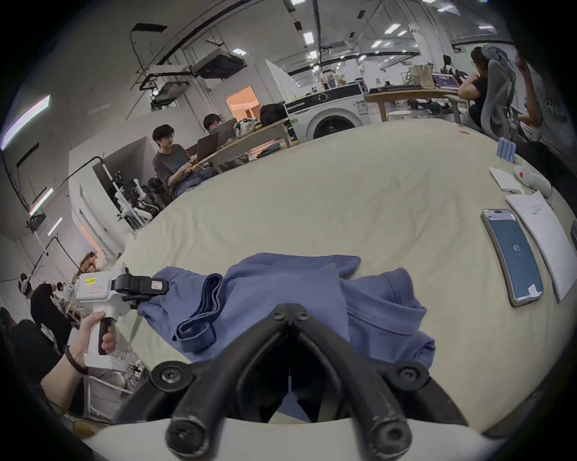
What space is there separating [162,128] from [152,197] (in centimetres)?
371.0

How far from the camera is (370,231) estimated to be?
0.717ft

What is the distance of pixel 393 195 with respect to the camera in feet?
0.835

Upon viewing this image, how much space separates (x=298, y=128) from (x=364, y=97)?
0.554m

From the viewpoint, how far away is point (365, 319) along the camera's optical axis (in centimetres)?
11.4

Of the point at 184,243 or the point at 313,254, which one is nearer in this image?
the point at 313,254

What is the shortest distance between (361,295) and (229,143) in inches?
61.77

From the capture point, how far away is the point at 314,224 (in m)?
0.277

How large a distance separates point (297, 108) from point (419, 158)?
105.3 cm

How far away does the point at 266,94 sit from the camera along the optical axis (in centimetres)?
457.7

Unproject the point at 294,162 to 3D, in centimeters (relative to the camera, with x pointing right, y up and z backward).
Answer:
(2.2, 25.9, -61.9)

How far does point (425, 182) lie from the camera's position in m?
0.245

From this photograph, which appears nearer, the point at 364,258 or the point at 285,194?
the point at 364,258

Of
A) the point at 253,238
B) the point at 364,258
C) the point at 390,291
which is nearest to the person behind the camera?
the point at 390,291

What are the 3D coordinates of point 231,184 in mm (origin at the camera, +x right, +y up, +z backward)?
(-263, 212, -738)

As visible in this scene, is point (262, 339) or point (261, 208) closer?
point (262, 339)

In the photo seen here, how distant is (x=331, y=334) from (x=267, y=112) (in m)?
1.423

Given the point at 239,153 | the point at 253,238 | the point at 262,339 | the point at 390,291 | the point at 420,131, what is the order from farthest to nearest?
the point at 239,153 → the point at 420,131 → the point at 253,238 → the point at 390,291 → the point at 262,339

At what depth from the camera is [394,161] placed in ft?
1.143

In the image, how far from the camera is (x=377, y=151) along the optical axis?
430 millimetres

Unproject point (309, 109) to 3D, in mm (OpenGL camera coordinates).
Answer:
(151, 878, -1034)

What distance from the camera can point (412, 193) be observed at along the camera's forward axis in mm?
238

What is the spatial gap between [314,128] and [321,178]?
976 millimetres
